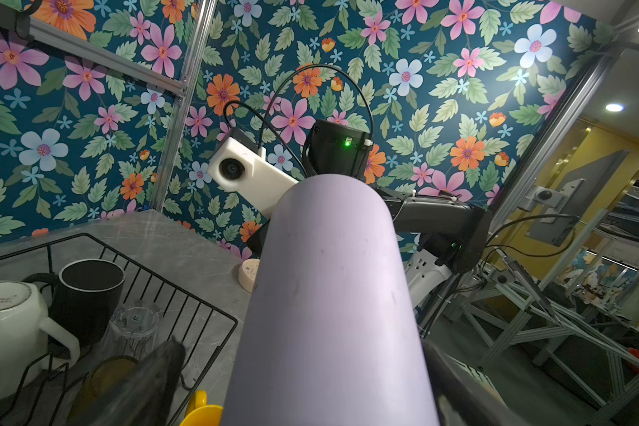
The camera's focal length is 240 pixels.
Nudging the white mug at pixel (14, 326) so it sits nearer the image's vertical centre line means moving it which way, left or right? Format: JSON
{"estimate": "right"}
If this photo were printed as a transparency, would the white mug at pixel (14, 326) appear on the right or left when viewed face-up? Format: JSON
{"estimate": "left"}
Seen from the camera, to align the gripper with the black mug at pixel (88, 283), should I move the black mug at pixel (88, 283) left or right? Format: JSON
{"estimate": "right"}
